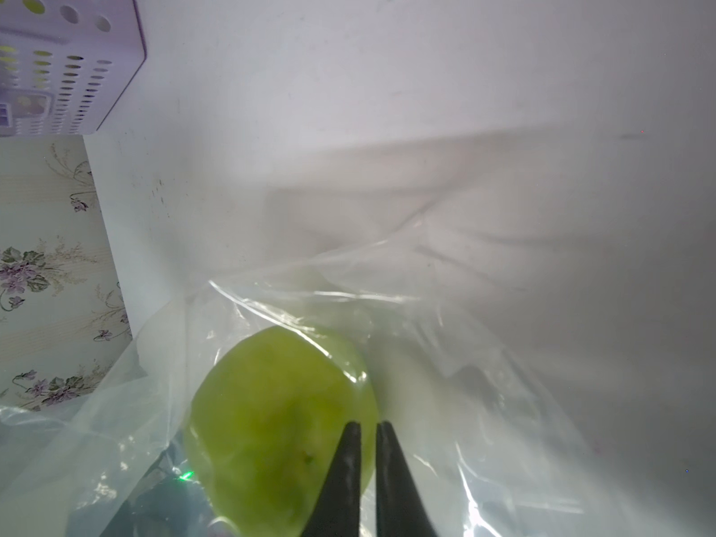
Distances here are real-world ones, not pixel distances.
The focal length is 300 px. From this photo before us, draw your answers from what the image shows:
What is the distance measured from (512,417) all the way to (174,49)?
10.02 inches

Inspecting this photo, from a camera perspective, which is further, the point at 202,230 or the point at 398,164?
the point at 202,230

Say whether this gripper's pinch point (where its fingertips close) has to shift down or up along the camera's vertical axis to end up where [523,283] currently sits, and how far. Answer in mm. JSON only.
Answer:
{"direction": "up", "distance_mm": 47}

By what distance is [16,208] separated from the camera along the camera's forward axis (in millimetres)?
443

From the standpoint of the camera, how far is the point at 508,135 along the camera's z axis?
7.5 cm

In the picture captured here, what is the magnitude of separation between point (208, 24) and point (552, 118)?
172 millimetres

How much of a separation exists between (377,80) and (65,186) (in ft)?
1.979

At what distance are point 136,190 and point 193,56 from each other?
194 millimetres

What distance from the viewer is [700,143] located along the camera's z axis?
55 millimetres

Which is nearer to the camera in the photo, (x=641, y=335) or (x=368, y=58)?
(x=641, y=335)

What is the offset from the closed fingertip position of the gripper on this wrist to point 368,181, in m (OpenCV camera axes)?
(0.002, -0.079, 0.011)

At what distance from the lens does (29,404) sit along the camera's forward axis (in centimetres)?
49.3

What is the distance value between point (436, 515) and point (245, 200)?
0.166 metres

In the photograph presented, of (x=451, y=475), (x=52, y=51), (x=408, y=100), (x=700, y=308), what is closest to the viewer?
(x=700, y=308)

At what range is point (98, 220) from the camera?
0.511m

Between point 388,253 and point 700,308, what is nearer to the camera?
point 700,308

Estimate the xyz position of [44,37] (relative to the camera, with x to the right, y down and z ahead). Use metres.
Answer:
(-0.184, -0.126, 0.178)

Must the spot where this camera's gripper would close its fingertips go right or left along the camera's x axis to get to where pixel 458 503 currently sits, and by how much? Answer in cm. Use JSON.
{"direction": "right", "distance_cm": 3.7}

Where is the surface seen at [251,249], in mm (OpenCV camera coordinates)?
(-61, -10, 174)

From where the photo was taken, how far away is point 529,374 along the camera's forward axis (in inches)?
3.41

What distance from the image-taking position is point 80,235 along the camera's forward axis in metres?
0.498

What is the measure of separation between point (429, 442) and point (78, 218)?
62.7cm

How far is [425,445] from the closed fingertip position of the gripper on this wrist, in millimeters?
39

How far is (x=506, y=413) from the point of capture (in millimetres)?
94

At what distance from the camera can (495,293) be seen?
0.286 ft

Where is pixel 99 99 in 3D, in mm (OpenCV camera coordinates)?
(-228, -139, 267)

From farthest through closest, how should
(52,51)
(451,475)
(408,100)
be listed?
(52,51)
(451,475)
(408,100)
